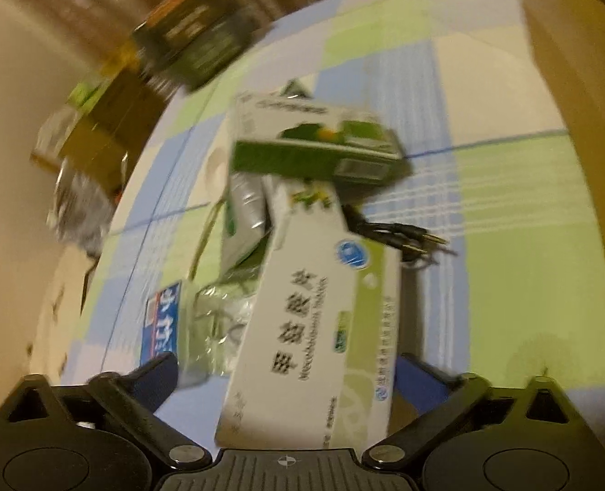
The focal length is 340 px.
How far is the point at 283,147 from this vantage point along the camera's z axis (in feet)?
0.676

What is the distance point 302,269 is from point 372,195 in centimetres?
11.8

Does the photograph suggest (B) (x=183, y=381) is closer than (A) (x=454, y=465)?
No

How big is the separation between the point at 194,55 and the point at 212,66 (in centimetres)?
4.2

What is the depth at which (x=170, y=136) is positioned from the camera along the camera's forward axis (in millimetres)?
521

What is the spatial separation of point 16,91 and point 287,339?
76.98 inches

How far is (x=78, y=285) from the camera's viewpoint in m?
1.097

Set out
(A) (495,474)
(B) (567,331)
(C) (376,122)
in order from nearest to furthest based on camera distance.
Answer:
(A) (495,474), (B) (567,331), (C) (376,122)

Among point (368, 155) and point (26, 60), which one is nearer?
point (368, 155)

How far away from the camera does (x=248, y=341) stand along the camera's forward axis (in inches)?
5.19

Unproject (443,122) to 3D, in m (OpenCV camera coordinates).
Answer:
(0.113, -0.100, 0.247)

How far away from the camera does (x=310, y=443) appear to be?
105 millimetres

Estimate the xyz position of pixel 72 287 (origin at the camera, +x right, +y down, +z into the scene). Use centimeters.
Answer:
(-91.3, 14.9, 113.6)

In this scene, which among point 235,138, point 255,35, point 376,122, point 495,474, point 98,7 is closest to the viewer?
point 495,474

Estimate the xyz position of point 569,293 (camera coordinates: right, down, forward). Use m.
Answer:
(0.146, 0.022, 0.144)

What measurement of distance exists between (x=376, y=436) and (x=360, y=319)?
0.159 feet

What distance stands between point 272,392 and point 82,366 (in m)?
0.377

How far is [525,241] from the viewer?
17.2cm

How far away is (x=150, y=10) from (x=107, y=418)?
5.680 feet

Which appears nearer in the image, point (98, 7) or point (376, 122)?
point (376, 122)

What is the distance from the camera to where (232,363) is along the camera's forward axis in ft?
0.774

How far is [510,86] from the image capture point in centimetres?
22.6

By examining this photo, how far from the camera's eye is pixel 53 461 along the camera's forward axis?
0.130 ft
